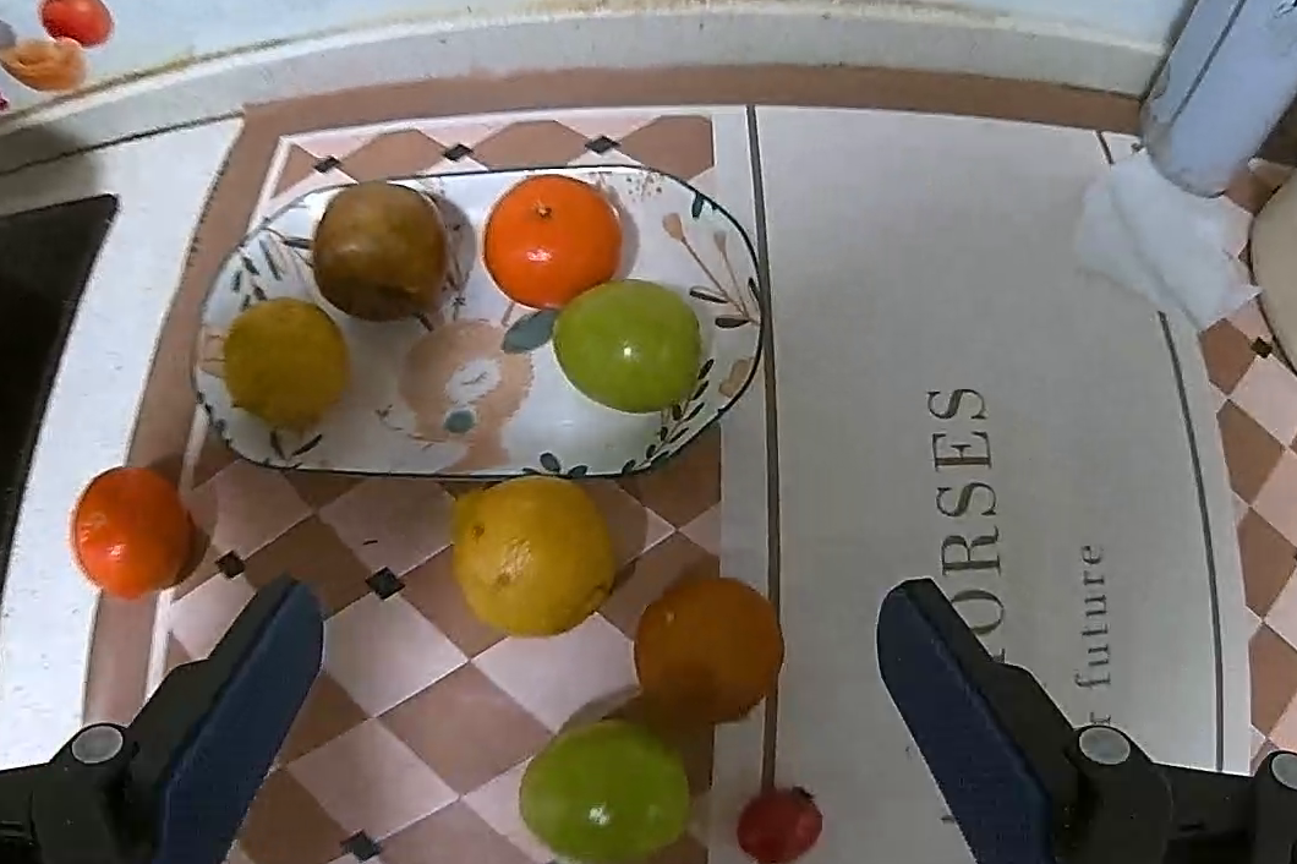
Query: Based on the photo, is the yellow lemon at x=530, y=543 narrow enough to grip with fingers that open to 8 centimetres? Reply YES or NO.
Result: YES
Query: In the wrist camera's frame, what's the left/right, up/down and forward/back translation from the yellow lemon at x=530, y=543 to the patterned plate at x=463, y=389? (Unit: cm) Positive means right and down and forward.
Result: (-3.8, -5.2, 8.5)
